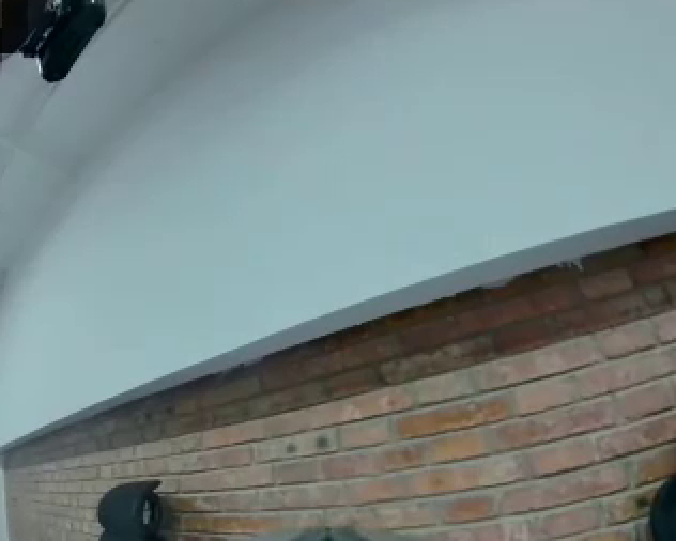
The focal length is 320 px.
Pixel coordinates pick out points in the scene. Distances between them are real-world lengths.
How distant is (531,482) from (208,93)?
5.583 ft

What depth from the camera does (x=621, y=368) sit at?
467 millimetres

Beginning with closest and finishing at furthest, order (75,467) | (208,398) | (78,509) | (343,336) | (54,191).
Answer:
(343,336)
(208,398)
(78,509)
(75,467)
(54,191)

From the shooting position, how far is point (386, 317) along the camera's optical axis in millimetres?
708

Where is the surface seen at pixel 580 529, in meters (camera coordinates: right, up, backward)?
(0.443, -0.416, -0.363)

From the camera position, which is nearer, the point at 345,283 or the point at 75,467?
the point at 345,283

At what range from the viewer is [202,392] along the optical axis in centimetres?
84.6

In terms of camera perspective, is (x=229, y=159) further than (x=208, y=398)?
Yes

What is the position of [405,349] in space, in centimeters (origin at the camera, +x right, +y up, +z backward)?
(14.4, -16.3, -65.8)

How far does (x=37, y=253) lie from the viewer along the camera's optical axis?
6.250ft

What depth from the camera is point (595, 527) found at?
13.95 inches

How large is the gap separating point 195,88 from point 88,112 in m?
0.944

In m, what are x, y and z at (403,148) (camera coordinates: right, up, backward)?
(0.140, 0.268, -0.713)

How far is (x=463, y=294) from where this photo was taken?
0.660m

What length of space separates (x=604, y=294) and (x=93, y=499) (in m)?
1.805

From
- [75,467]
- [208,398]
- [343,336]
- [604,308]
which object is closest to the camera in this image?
[604,308]

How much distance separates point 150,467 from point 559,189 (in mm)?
1305

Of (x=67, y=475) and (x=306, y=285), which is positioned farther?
(x=67, y=475)

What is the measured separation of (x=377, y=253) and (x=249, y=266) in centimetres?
31.3

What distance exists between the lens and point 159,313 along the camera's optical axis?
85.2cm

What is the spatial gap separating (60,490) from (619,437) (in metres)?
2.123

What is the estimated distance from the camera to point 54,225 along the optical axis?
1.852m

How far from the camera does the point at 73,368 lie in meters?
1.018
